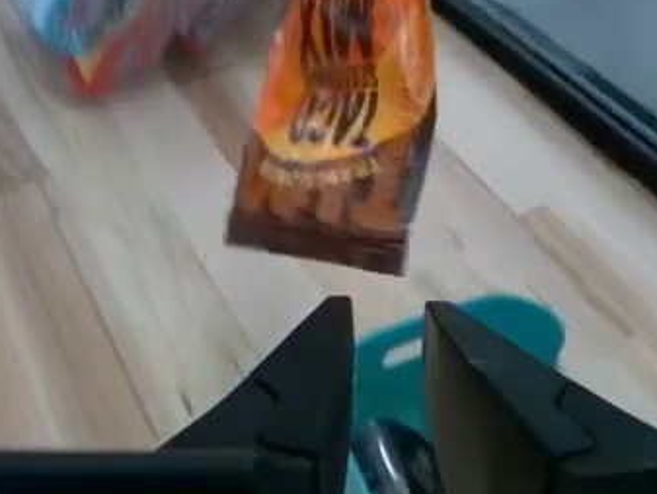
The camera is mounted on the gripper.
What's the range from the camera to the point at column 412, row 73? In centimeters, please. 19.0 centimeters
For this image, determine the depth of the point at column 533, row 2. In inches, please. 94.0 inches
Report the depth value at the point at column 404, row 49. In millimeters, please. 191 millimeters
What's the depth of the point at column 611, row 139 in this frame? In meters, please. 0.412 meters
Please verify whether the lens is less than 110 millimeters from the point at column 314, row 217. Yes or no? No
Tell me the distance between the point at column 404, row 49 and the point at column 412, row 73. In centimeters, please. 0.8 centimeters
